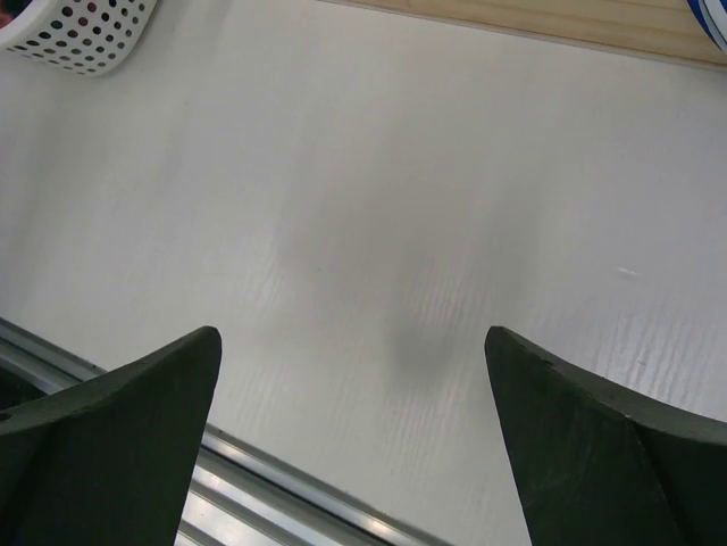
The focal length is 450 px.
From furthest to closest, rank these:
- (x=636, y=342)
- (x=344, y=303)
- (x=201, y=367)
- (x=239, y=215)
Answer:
(x=239, y=215) > (x=344, y=303) > (x=636, y=342) > (x=201, y=367)

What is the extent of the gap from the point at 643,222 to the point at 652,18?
0.321ft

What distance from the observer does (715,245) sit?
22.2 centimetres

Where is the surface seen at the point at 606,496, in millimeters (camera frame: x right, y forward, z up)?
(43, 78, -39)

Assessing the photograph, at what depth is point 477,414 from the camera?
0.250 metres

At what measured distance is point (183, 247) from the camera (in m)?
0.329

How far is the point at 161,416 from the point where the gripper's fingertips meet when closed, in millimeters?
64

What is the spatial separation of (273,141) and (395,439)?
21.4cm

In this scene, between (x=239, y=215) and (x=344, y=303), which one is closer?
(x=344, y=303)

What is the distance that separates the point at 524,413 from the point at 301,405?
19.5cm

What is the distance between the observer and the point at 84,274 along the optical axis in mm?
359

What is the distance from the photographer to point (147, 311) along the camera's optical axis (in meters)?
0.334

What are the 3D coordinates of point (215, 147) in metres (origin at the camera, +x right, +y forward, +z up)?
(-0.110, 0.329, 0.096)

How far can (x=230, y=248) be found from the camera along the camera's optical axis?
1.034ft

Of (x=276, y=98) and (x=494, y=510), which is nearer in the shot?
(x=494, y=510)

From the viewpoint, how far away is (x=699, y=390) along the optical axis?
0.714ft

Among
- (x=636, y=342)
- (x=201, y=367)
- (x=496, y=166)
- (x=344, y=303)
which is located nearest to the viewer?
(x=201, y=367)

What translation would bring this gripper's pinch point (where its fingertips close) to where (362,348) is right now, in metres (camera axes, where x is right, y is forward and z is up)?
(0.003, 0.127, -0.024)

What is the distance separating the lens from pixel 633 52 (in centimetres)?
23.8

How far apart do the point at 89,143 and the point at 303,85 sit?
20.2 centimetres

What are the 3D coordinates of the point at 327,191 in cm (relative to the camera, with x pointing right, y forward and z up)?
(-2.4, 29.5, 5.6)

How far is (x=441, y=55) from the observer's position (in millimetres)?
279

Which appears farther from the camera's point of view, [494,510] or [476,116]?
[476,116]

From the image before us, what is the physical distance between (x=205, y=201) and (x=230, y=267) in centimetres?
5.5

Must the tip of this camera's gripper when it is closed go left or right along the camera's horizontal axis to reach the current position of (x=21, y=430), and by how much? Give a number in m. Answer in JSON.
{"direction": "left", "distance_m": 0.047}

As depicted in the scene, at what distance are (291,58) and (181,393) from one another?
27.3 centimetres

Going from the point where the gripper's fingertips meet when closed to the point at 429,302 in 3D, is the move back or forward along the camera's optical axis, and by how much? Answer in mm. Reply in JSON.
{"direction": "forward", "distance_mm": 116}
